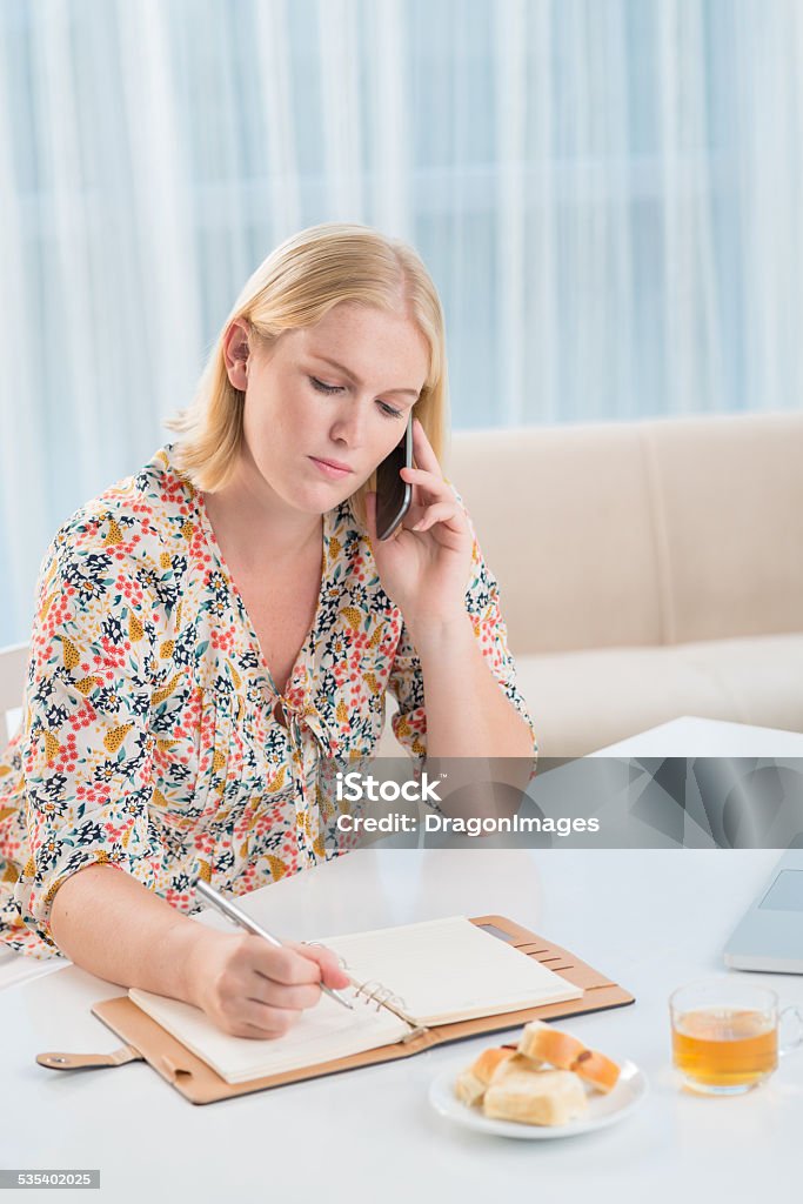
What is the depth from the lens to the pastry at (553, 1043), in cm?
211.6
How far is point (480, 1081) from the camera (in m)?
2.117
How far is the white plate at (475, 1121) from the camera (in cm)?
209.9
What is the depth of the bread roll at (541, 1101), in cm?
208.7
